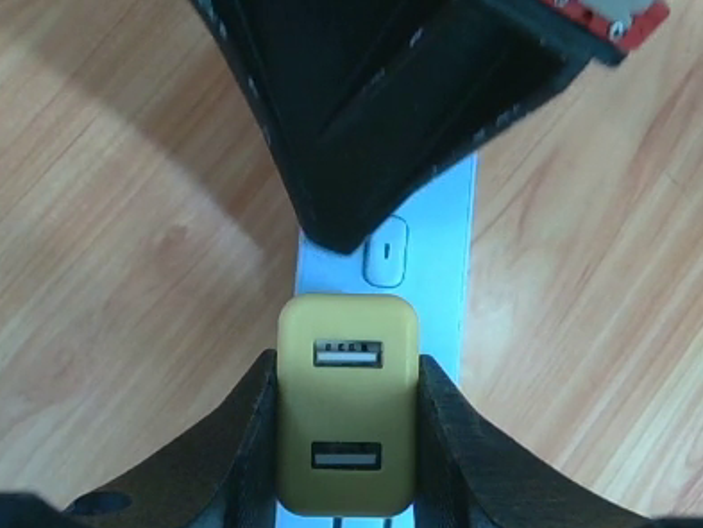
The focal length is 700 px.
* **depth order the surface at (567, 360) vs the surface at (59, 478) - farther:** surface at (567, 360)
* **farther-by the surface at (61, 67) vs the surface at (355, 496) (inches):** 2.6
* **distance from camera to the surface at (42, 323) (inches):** 7.4
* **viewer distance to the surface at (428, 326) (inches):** 6.6
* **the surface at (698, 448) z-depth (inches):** 9.6
